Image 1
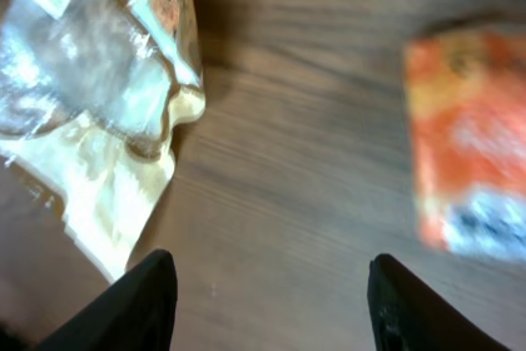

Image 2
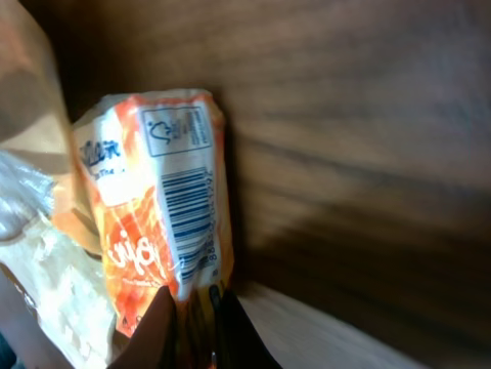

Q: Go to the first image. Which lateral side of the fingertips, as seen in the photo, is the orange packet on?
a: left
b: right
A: b
